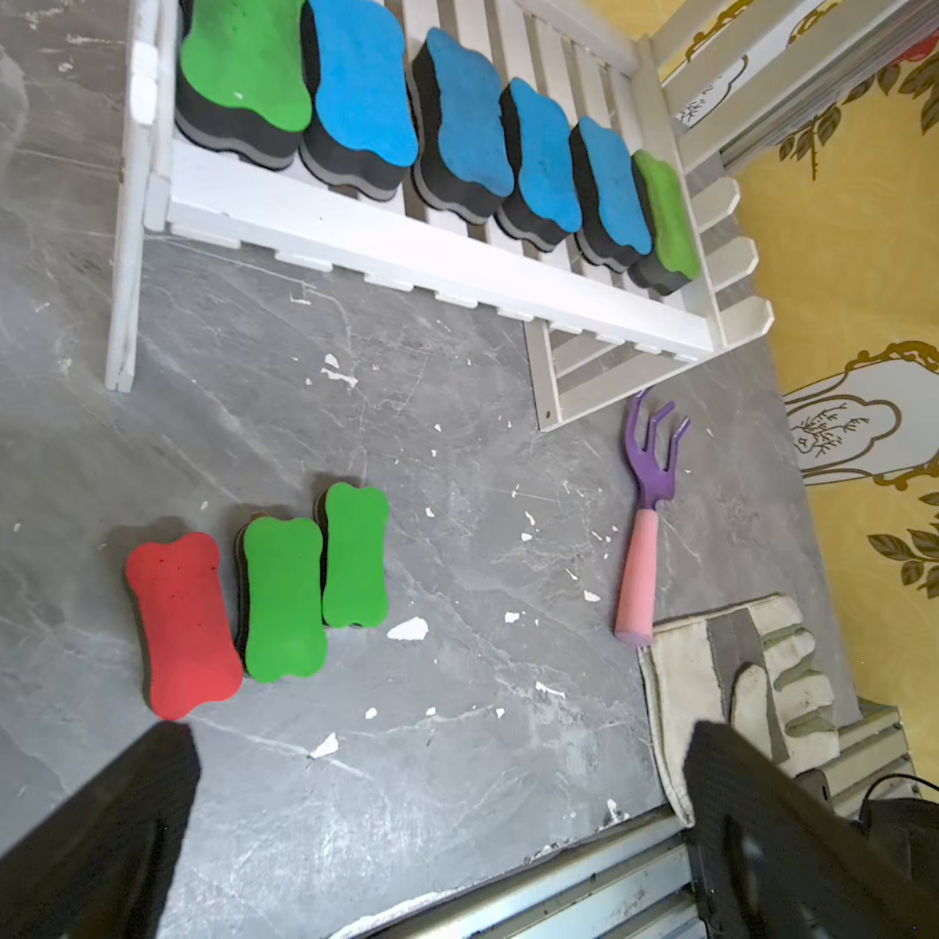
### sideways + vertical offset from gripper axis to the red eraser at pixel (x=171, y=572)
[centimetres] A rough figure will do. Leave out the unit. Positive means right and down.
-12, 6

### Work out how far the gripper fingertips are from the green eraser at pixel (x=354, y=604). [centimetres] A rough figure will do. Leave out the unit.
18

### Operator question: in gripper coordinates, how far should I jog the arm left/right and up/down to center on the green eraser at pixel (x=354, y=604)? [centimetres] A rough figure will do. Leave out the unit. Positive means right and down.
-4, 10

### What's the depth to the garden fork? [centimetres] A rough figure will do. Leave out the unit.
46

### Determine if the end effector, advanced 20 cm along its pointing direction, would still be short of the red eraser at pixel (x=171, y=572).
no

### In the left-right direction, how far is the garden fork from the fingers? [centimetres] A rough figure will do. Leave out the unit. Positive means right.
20

